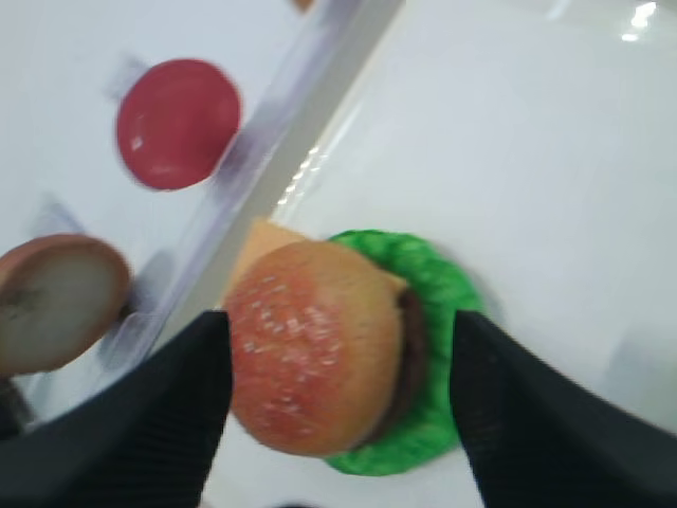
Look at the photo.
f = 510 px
[request] Say whether the top bun near column 317, row 348 sits closer to the lens than the surface at column 32, row 128 does.
[reply] Yes
[request] Tell me the distance between the camera and the surface at column 351, row 97. Answer in cm.
[reply] 31.5
[request] How far are the top bun near column 317, row 348 and the surface at column 108, row 139 from each other, in cm?
[reply] 30.6
[request] Find which of the surface at column 75, row 341 and the surface at column 547, row 375 lies farther from the camera.
[reply] surface at column 75, row 341
[request] Find the depth of the surface at column 108, row 139. Answer in cm.
[reply] 41.4
[request] Give me the range from the camera to the surface at column 528, row 218. Answer in cm.
[reply] 25.9
[request] Length of the straight line joining the surface at column 547, row 375 and the surface at column 351, row 97, in cm?
[reply] 25.2
[request] How much distance separates the camera from the surface at column 321, row 364, in cm?
[reply] 19.4
